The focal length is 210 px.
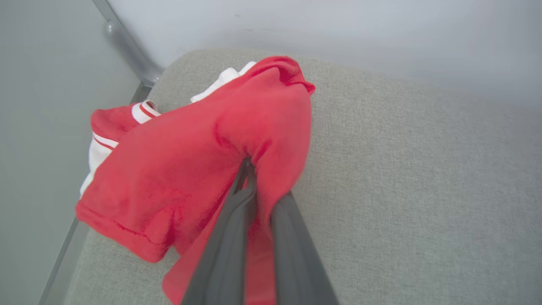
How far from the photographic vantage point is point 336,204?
20.8 cm

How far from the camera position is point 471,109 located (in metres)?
0.281

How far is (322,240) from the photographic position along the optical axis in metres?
0.195

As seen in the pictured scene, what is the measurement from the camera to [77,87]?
39.0 cm

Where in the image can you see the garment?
(190, 157)

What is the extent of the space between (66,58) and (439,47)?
68.1 cm

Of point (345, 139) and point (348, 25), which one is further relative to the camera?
point (348, 25)

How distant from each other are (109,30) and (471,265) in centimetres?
69.8

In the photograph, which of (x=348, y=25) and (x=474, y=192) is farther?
(x=348, y=25)

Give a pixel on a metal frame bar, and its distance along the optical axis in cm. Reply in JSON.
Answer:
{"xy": [131, 55], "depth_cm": 50.2}

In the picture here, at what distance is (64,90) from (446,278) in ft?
2.044

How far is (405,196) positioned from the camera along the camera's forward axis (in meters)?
0.215

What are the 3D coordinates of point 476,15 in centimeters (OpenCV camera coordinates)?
(32.6, -20.5, 30.1)

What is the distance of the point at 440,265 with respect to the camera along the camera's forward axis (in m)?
0.189

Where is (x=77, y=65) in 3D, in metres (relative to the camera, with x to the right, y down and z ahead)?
(-0.371, -0.156, 0.381)

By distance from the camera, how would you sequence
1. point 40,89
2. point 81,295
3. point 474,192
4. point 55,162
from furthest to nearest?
point 55,162, point 40,89, point 474,192, point 81,295

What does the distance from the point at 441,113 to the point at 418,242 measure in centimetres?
17.9

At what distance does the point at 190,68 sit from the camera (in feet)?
0.984

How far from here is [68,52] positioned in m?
0.358
